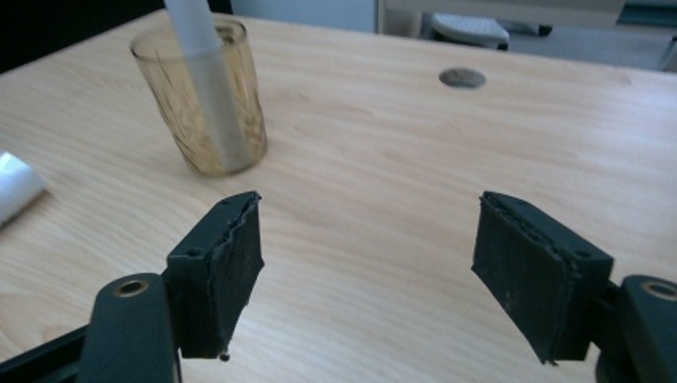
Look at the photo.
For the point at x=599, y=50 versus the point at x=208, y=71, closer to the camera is the point at x=208, y=71.
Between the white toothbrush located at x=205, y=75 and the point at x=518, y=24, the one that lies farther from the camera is the point at x=518, y=24.
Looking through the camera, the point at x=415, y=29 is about 1.754 metres away.
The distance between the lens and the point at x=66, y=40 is 1.161 metres.
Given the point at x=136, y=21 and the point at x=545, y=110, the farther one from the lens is the point at x=136, y=21.
